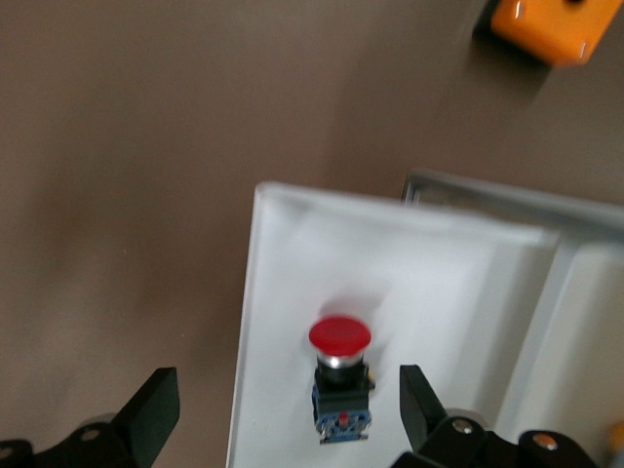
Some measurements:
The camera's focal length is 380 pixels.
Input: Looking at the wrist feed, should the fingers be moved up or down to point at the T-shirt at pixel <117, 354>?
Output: I can't find the T-shirt in this picture.
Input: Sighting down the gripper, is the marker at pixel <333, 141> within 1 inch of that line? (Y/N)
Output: I can't spot any marker.
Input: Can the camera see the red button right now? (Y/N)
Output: Y
